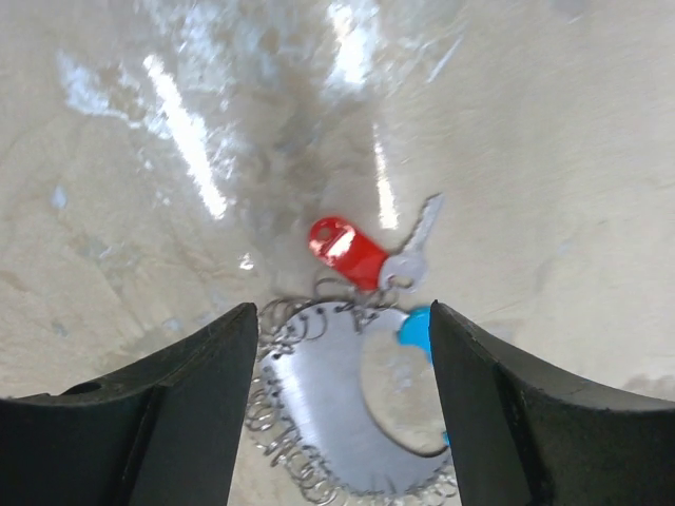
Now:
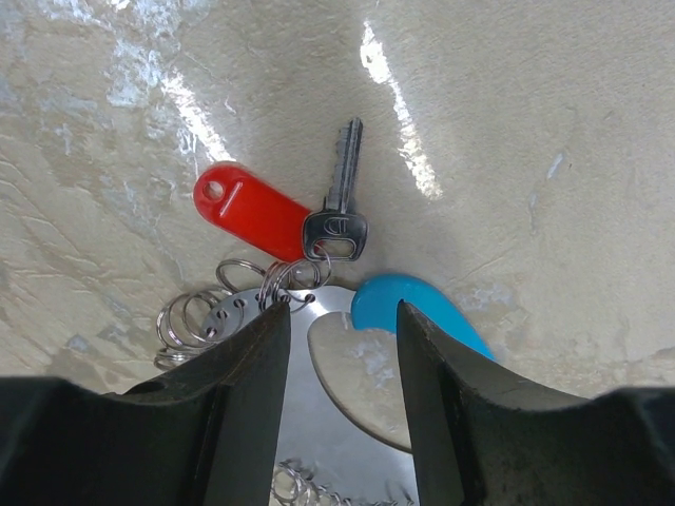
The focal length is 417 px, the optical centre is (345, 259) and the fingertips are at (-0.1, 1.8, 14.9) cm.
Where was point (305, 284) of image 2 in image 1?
[373, 305]
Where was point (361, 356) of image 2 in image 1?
[391, 366]
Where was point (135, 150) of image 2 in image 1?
[279, 186]
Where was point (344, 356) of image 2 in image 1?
[379, 364]
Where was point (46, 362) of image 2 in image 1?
[139, 335]
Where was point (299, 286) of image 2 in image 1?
[368, 305]
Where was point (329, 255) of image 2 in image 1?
[395, 286]
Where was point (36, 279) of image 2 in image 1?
[160, 267]
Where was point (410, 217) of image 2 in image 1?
[456, 269]
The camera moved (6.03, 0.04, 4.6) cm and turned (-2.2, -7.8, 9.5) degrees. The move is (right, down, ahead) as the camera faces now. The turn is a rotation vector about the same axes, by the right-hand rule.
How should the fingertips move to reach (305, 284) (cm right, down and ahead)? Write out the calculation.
In image 1: (373, 305)
Lens distortion: small
With the camera's turn undone = (373, 305) rotated by (2.2, 7.8, -9.5) degrees = (437, 280)
Disparity in x = 437 - 305 = 132 px
Pixels from centre = 437 - 345 = 92 px
Depth = (focal length * move right - pixels from centre * move ahead) / disparity = (417 * 6.03 - 92 * 4.6) / 132 = (2514.51 - 423.2) / 132 = 2091.31 / 132 = 15.8 cm
Right of the camera = (x - centre x) * depth / focal length = (305 - 345) * 15.8 / 417 = -1.5 cm
Down from the camera = (y - centre y) * depth / focal length = (284 - 259) * 15.8 / 417 = 0.9 cm
From the fingertips = (right, down, depth) - fingertips = (-1.5, 0.9, 15.8) - (-0.1, 1.8, 14.9) = (-1.4, -0.9, 0.9) cm
If I closed now, would that point be between the fingertips? maybe
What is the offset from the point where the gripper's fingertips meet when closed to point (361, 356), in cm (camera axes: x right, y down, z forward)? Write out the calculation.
In image 1: (391, 366)
Lens distortion: small
With the camera's turn undone = (391, 366) rotated by (2.2, 7.8, -9.5) degrees = (465, 338)
Disparity in x = 465 - 361 = 104 px
Pixels from centre = 465 - 345 = 120 px
Depth = (focal length * move right - pixels from centre * move ahead) / disparity = (417 * 6.03 - 120 * 4.6) / 104 = (2514.51 - 552) / 104 = 1962.51 / 104 = 18.9 cm
Right of the camera = (x - centre x) * depth / focal length = (361 - 345) * 18.9 / 417 = 0.7 cm
Down from the camera = (y - centre y) * depth / focal length = (356 - 259) * 18.9 / 417 = 4.4 cm
From the fingertips = (right, down, depth) - fingertips = (0.7, 4.4, 18.9) - (-0.1, 1.8, 14.9) = (0.8, 2.6, 4.0) cm
If I closed now, would that point be between the fingertips? no
